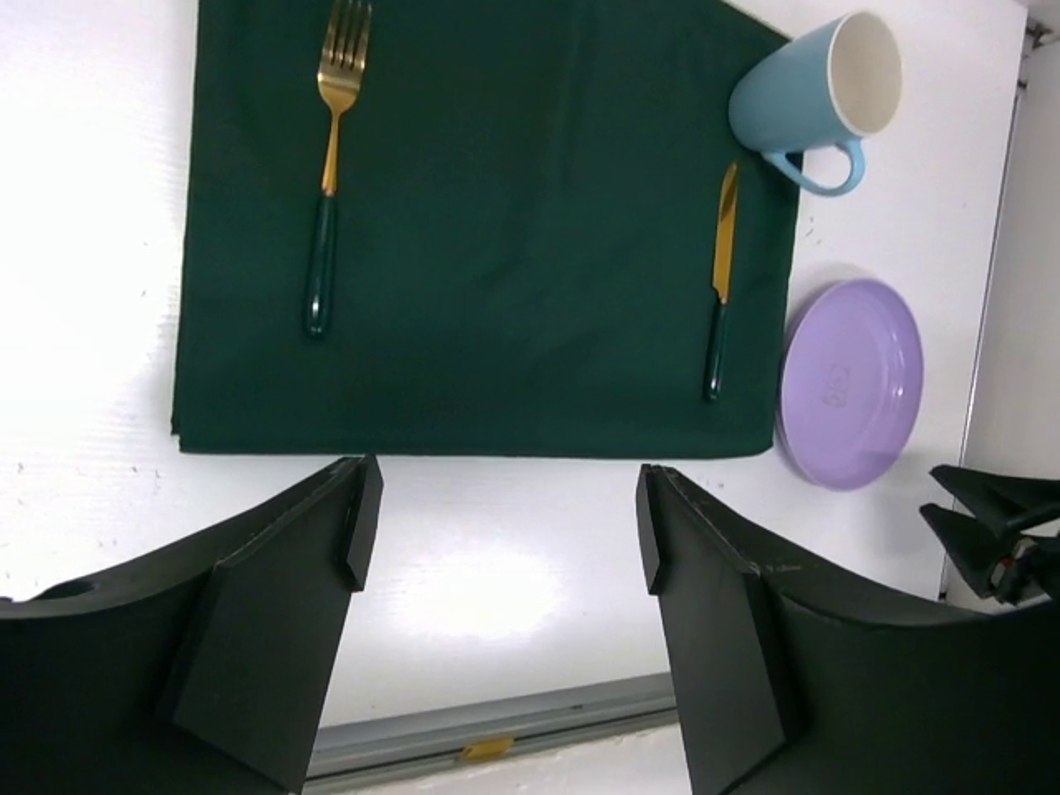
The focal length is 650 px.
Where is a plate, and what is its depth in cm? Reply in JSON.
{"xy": [852, 381], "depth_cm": 62.8}
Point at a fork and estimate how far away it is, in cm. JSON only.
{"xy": [343, 53], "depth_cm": 38.0}
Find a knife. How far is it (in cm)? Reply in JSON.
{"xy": [726, 207], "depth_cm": 52.7}
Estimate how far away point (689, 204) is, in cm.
51.0
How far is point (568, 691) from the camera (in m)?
0.52
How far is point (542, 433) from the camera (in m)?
0.47
